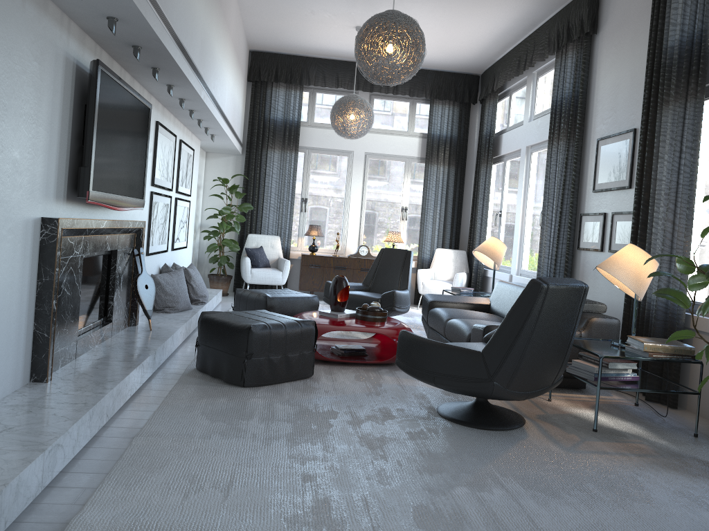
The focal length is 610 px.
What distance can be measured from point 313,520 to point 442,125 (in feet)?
23.5

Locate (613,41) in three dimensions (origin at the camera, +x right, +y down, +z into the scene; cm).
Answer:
(219, -169, 520)

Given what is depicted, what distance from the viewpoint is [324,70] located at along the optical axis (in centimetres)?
835

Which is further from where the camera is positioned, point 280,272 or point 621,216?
point 280,272

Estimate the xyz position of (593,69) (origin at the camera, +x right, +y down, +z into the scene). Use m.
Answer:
(2.15, -1.54, 5.52)

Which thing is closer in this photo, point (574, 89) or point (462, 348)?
point (462, 348)

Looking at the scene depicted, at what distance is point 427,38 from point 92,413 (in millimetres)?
5961

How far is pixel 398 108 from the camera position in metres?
8.67

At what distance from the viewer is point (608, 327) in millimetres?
3996

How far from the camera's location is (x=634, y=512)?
227cm

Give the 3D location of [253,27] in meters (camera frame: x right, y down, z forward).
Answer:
(-1.21, -2.56, 7.34)

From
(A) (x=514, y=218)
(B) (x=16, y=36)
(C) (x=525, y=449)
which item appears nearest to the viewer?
(B) (x=16, y=36)

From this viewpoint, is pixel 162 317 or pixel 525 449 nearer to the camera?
pixel 525 449

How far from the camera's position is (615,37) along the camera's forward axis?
516 centimetres

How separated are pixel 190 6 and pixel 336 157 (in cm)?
473

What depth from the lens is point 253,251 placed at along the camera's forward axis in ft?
25.8

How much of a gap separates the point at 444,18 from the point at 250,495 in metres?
5.62

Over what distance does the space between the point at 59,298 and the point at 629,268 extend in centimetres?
310

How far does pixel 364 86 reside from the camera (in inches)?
332

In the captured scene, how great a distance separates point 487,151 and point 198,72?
457 centimetres

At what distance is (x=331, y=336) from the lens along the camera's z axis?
5.52 metres

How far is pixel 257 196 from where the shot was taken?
8367 millimetres

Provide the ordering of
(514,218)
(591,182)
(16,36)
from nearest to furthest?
1. (16,36)
2. (591,182)
3. (514,218)
